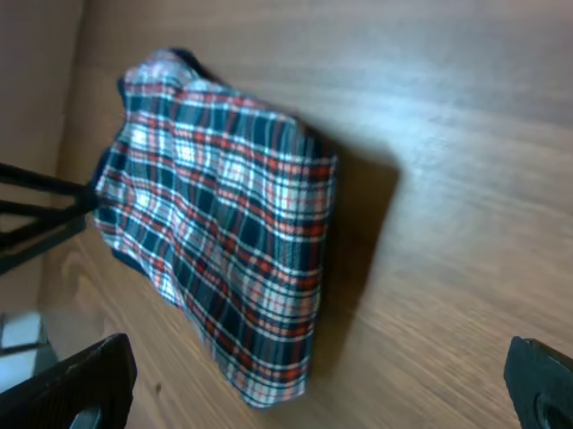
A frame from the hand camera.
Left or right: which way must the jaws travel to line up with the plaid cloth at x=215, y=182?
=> Looks like left.
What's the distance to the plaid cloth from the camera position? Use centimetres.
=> I'd estimate 33.5 centimetres.
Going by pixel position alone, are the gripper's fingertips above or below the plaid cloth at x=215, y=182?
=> In the image, the gripper's fingertips are below the plaid cloth at x=215, y=182.
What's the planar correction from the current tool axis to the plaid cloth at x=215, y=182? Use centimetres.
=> You'd move 10.0 centimetres left and 4.4 centimetres down.
